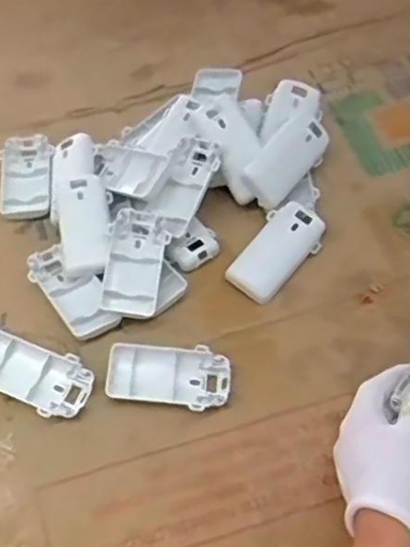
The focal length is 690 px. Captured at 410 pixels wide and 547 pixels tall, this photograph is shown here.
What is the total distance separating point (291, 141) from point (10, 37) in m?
0.35

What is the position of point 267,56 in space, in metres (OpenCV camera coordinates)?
(0.062, -0.216, 0.729)

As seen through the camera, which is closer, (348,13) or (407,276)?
(407,276)

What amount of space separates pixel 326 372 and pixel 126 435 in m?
0.17

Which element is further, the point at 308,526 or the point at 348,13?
the point at 348,13

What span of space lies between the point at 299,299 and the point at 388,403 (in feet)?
0.38

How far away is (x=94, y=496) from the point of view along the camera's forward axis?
49.5 cm

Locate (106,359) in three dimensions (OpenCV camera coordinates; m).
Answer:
(-0.079, 0.069, 0.544)

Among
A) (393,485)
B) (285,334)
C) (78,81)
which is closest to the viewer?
(393,485)

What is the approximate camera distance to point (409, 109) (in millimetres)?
660

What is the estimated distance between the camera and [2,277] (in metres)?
0.59

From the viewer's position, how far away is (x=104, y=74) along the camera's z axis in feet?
2.42

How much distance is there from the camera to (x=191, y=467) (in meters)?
0.51

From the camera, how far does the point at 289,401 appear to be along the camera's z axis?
1.767 feet

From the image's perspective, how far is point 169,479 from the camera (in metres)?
0.51

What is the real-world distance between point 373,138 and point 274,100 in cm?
9.6

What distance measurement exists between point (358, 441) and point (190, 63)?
43.6cm

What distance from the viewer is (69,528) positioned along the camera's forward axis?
1.587 ft

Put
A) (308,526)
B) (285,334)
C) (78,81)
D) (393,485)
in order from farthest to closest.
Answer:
(78,81), (285,334), (308,526), (393,485)

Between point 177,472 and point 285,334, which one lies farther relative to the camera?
point 285,334

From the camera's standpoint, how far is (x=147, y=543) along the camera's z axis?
1.578 ft

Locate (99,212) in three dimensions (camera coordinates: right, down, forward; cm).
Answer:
(-9.0, -5.0, 59.3)

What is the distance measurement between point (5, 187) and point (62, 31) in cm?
23.0
